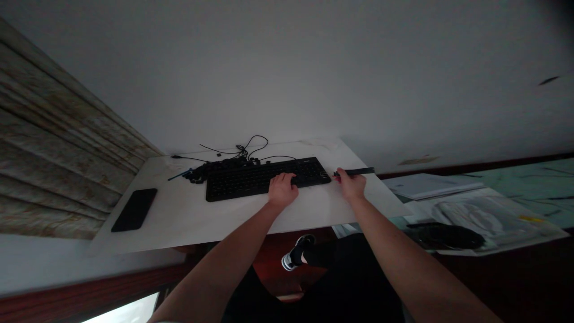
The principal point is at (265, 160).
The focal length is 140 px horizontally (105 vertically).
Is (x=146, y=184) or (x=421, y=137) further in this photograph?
(x=421, y=137)

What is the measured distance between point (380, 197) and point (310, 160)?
0.858 feet

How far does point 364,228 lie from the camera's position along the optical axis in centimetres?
32.8

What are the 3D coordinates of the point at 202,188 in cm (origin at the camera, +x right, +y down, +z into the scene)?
(-21.7, 12.7, 48.3)

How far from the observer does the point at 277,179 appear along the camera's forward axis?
16.73 inches

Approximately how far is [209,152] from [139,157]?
0.275m

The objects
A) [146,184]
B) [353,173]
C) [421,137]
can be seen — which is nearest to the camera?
[353,173]

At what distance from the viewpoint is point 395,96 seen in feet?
2.708

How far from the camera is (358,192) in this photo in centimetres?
37.8

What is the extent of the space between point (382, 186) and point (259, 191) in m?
0.400

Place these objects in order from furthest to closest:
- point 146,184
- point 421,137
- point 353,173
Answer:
point 421,137, point 146,184, point 353,173

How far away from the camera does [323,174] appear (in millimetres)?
488

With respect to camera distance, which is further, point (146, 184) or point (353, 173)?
point (146, 184)

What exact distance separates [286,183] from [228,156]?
304 mm

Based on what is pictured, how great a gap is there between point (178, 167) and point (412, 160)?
4.438 feet

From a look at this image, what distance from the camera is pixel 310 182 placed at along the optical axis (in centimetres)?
45.8

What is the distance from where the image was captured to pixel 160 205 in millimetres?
454

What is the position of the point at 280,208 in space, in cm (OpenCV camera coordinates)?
(4.1, 16.6, 37.1)

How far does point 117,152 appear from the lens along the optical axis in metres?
0.466

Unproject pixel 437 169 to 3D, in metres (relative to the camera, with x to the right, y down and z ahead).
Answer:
(1.099, 0.073, 0.892)

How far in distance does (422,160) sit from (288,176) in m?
1.088

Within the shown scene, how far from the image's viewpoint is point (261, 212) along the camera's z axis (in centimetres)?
35.8
